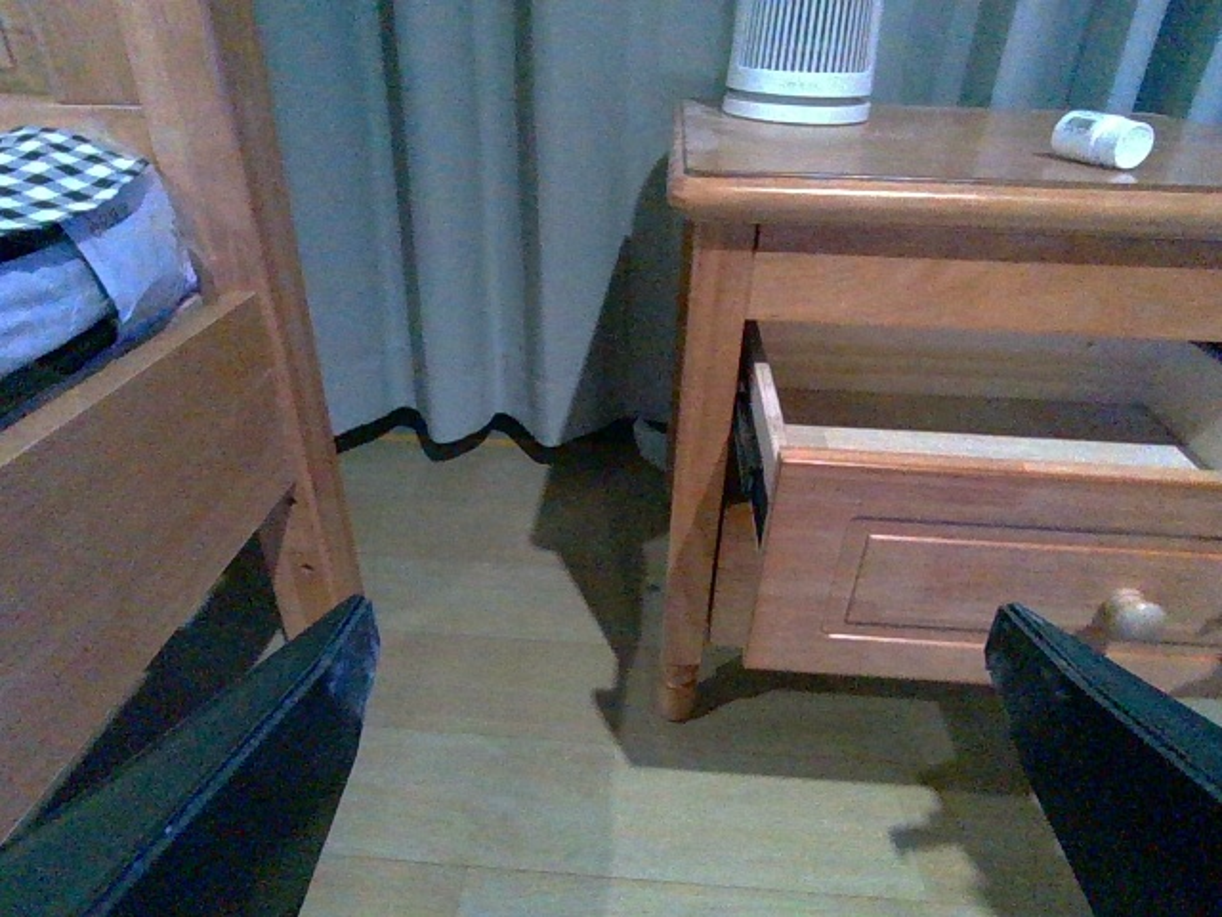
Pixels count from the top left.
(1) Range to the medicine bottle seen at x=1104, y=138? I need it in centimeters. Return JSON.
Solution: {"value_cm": 45.7}
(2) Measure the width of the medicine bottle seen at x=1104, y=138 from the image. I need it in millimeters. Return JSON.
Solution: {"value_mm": 33}
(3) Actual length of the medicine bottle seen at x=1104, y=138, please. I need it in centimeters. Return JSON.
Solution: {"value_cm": 6.1}
